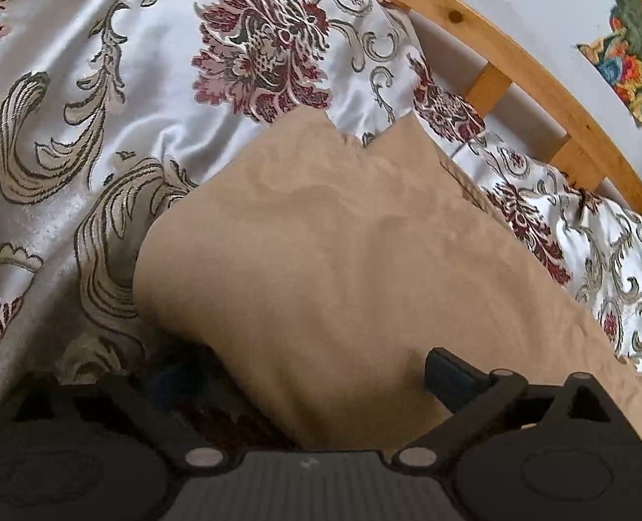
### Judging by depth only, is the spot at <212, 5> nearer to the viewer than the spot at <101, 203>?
No

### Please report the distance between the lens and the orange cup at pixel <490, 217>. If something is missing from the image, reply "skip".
skip

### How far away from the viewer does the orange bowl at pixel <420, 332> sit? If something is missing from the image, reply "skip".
skip

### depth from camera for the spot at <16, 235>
About 10.5 cm.

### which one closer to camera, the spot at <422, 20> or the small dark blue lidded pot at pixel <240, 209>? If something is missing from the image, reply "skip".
skip

